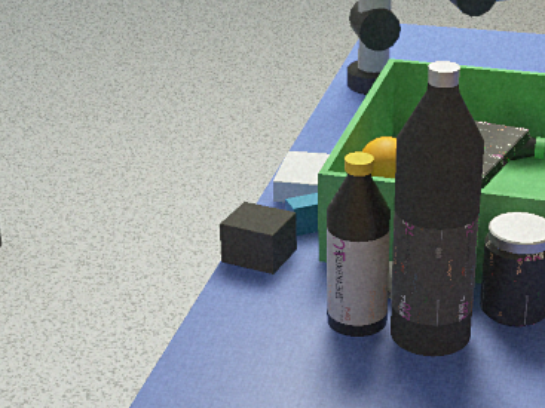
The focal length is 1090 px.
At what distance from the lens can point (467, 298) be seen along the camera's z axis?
1.135m

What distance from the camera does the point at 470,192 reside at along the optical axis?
107.1 centimetres

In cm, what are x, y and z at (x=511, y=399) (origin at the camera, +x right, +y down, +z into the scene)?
(24.0, 19.7, 108.4)

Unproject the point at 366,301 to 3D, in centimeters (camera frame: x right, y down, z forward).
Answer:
(10.1, 10.5, 116.9)

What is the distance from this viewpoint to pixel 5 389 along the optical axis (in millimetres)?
2627

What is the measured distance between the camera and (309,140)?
165.0cm

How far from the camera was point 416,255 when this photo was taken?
3.619ft

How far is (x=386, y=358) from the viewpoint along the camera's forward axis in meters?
1.153

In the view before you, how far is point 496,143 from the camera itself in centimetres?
141.2

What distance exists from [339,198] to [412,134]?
11.8cm

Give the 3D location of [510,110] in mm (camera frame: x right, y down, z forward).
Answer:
(348, -137, 1582)

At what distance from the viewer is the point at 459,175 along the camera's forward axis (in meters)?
1.055

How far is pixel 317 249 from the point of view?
1.358m
